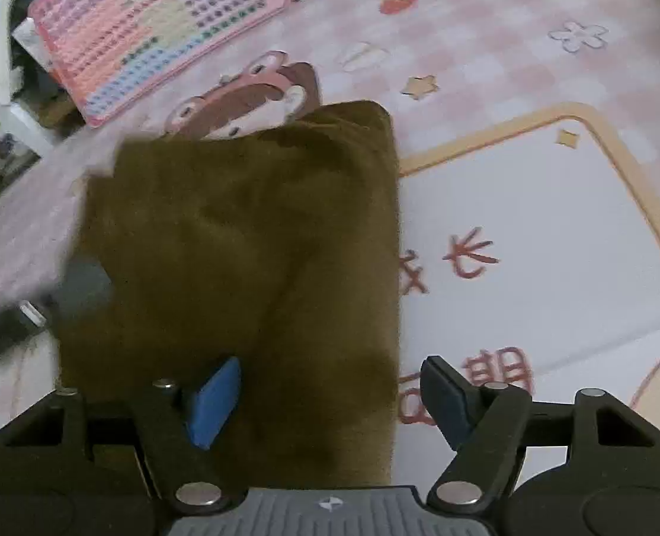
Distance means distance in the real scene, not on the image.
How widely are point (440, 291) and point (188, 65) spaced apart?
16.98 inches

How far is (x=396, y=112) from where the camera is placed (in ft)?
0.91

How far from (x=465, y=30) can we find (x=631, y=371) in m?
0.27

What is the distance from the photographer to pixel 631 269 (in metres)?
0.17

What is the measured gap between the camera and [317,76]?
0.34 meters

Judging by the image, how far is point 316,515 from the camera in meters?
0.05

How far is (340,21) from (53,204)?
1.306ft

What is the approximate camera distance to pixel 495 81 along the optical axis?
0.25 meters

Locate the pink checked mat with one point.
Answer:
(520, 42)

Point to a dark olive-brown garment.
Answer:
(247, 233)

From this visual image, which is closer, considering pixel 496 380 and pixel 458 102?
pixel 496 380

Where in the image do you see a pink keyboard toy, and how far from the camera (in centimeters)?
(153, 2), 42.8 centimeters

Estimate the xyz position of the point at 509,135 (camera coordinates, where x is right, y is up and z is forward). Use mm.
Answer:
(102, 75, 230)

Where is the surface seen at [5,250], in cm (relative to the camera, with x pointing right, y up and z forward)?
(-45.1, 2.2, 49.4)

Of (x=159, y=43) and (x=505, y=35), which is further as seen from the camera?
(x=159, y=43)

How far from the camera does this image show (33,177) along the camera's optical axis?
0.57 metres

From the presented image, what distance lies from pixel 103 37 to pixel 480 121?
469 mm

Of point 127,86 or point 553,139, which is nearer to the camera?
point 553,139

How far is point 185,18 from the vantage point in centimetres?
44.0

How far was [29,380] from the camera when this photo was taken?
1.057 ft
